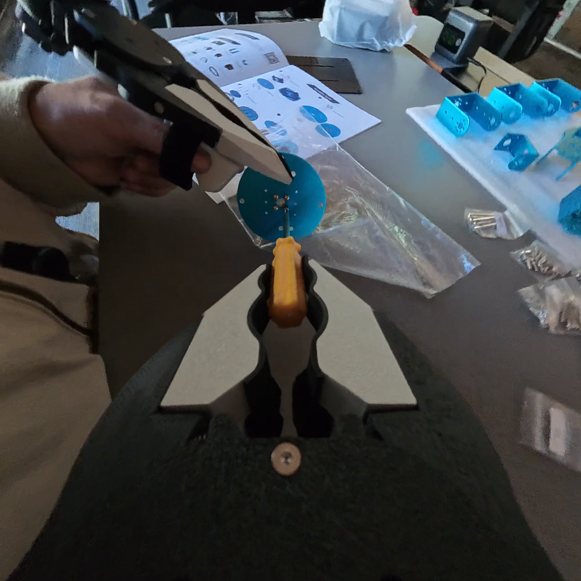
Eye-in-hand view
Q: Say how far the spot at pixel x=312, y=331 is from the spot at pixel x=316, y=350. Report lengths in cm. A rough figure will do. Spell it out.
A: Thirteen centimetres.
Q: Which is the more distant of the spot at pixel x=316, y=350 and the spot at pixel x=37, y=284?
A: The spot at pixel x=37, y=284.
Q: Is the camera closer to the spot at pixel x=565, y=97 than to the spot at pixel x=367, y=210?
A: No.
